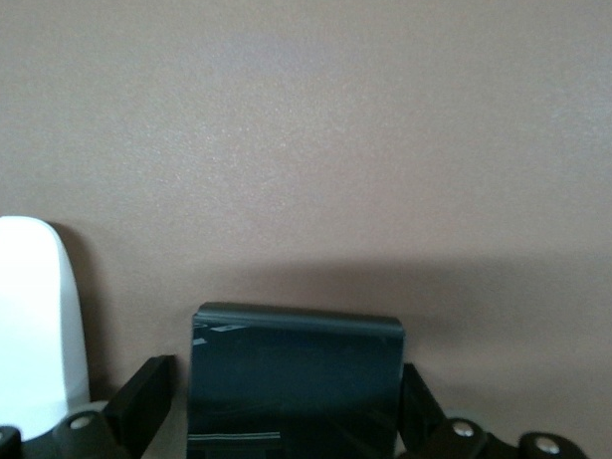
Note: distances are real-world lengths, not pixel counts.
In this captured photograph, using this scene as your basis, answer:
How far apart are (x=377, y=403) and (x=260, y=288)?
5.8 cm

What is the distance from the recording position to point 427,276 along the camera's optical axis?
0.472 feet

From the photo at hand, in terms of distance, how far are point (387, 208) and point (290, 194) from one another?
0.04 metres

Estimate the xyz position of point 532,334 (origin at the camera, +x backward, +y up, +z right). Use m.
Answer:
(-0.142, -0.039, 0.085)

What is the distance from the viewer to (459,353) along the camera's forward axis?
0.14 m

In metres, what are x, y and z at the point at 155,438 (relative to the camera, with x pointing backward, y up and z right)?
(-0.150, -0.082, -0.059)

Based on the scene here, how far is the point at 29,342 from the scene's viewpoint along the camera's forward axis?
0.14 metres

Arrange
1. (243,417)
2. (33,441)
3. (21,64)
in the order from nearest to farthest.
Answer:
1. (33,441)
2. (243,417)
3. (21,64)

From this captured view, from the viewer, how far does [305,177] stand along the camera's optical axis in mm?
146

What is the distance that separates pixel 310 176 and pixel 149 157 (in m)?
0.06

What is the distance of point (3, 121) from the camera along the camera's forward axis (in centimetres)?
15.1

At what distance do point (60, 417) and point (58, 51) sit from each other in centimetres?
13.6

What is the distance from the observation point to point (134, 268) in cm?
14.9

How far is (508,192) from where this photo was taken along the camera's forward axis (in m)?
0.14

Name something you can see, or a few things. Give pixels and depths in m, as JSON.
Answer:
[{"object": "phone", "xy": [295, 383], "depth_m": 0.129}]

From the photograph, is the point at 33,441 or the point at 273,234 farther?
the point at 273,234

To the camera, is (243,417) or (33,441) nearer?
(33,441)

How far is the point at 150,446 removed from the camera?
0.493 ft
